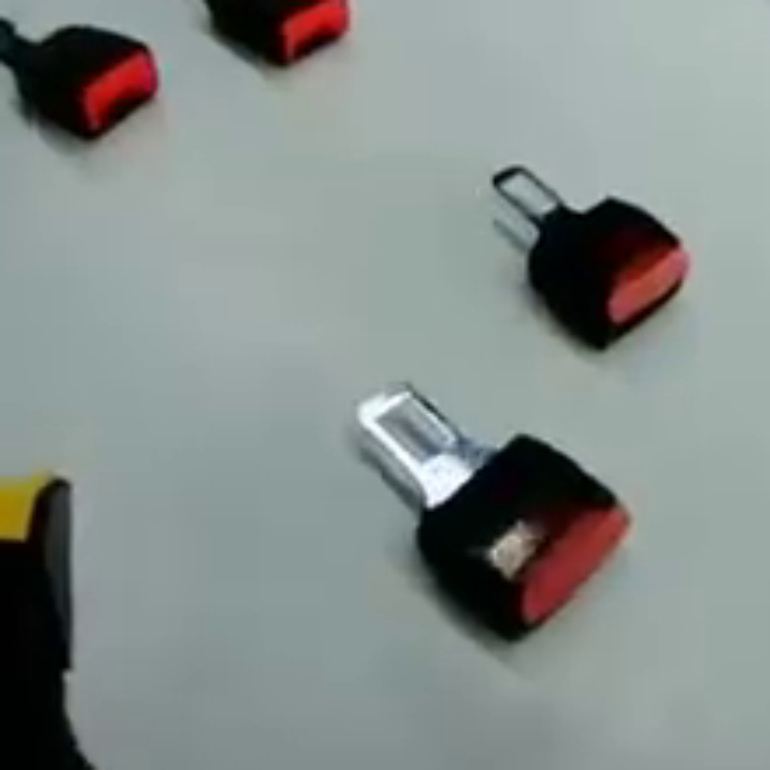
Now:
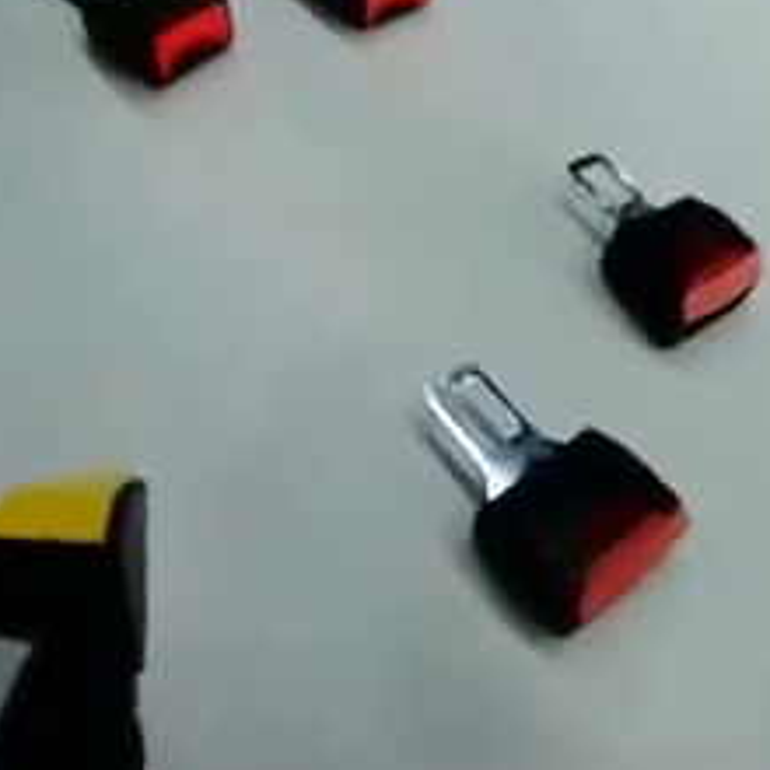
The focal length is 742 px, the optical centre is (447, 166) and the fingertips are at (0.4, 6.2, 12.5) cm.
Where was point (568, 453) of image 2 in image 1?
[503, 459]
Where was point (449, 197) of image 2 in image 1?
[375, 221]
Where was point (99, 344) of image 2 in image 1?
[48, 387]
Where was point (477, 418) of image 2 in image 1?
[412, 432]
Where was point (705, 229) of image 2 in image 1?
[628, 229]
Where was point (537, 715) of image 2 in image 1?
[496, 719]
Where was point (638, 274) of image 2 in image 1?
[564, 279]
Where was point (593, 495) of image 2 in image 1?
[531, 499]
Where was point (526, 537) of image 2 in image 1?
[469, 544]
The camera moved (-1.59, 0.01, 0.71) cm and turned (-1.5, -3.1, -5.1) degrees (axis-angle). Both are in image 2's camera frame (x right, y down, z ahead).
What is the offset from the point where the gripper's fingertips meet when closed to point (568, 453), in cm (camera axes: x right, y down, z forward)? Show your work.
Same point in image 1: (503, 459)
Lens distortion: too large to triangulate
Estimated depth ~ 20.4 cm
Right of the camera ~ 3.6 cm
Down from the camera ~ 8.4 cm
From the fingertips = (right, down, depth) - fingertips = (3.6, 8.4, 20.4) - (0.4, 6.2, 12.5) = (3.2, 2.2, 7.9) cm
If I closed now, would that point be between the fingertips? no
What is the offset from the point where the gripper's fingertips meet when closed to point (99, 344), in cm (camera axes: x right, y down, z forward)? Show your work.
Same point in image 1: (48, 387)
Lens distortion: too large to triangulate
Estimated depth ~ 23.0 cm
Right of the camera ~ -11.9 cm
Down from the camera ~ 6.1 cm
From the fingertips = (right, down, depth) - fingertips = (-11.9, 6.1, 23.0) - (0.4, 6.2, 12.5) = (-12.3, -0.1, 10.5) cm
If I closed now, would that point be between the fingertips? no
